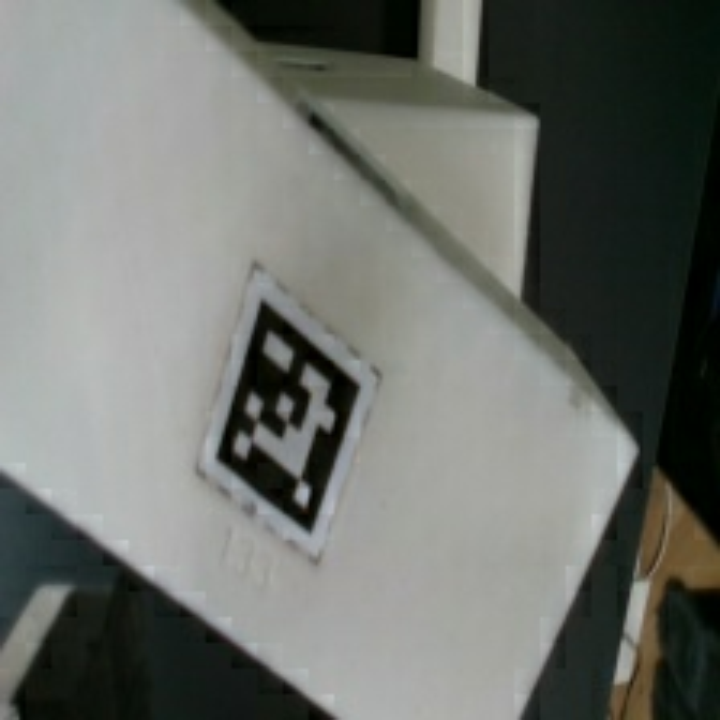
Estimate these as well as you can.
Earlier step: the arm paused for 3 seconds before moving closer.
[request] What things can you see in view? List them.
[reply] White panel, black-and-white marker, white box-like part, dark surfaces, pale cable
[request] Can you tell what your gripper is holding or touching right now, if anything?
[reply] I can't clearly see the gripper holding or touching anything in this view.
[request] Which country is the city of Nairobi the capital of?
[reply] Kenya
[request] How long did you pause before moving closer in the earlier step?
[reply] I paused for 3 seconds.
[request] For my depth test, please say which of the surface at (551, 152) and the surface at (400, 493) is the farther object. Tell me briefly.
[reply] The surface at (551, 152) is further away.
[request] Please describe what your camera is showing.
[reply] A large white panel with a black-and-white square marker on it fills much of the view at a tilt, with a white box-like part behind it and dark surfaces around it.
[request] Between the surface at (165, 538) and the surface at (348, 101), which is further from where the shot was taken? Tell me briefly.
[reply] The farther one is the surface at (348, 101).
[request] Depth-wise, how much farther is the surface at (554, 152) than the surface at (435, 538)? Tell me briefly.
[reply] Looks like 0.176 m.
